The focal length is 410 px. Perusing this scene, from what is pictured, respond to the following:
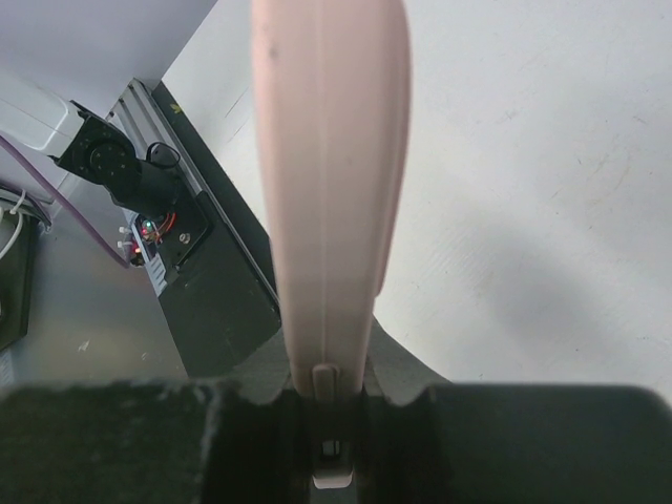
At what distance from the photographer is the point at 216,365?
41.5cm

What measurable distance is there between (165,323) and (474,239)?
14.20 inches

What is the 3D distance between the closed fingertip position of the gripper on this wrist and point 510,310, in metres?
0.183

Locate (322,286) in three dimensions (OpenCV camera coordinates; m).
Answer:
(-0.002, 0.004, 0.062)

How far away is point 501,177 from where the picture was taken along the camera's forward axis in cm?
31.3

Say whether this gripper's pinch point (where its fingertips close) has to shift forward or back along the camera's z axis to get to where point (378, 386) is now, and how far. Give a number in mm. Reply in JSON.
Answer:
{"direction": "back", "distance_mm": 77}

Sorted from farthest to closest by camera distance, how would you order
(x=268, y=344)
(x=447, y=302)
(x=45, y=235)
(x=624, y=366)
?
(x=45, y=235) → (x=447, y=302) → (x=624, y=366) → (x=268, y=344)

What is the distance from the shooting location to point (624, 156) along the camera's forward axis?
10.70 inches

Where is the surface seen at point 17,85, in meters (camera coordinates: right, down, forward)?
(-0.288, -0.155, 0.366)

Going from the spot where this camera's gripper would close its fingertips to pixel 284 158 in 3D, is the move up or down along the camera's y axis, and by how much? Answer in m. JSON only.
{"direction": "up", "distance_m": 0.030}

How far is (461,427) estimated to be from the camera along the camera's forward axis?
0.031 metres

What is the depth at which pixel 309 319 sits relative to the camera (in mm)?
67

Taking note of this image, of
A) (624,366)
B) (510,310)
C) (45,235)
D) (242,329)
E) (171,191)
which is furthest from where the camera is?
(45,235)

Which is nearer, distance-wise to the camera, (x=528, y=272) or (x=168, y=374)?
(x=528, y=272)

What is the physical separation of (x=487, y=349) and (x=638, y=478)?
0.274 m

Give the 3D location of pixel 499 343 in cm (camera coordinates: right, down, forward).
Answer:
(11.2, 6.0, 28.3)

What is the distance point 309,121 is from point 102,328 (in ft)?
1.977

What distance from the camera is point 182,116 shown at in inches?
23.26

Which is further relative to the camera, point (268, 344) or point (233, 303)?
point (233, 303)

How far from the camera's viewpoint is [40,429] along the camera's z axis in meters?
0.032

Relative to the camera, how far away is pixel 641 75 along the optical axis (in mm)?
279

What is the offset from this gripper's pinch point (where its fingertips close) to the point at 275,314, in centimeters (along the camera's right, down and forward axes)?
(-5.8, 3.7, 24.7)

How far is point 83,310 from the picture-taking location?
0.589 meters

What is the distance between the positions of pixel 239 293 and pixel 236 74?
0.306 metres

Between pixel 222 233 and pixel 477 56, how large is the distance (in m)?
0.313

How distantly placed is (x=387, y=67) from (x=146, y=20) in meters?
0.768
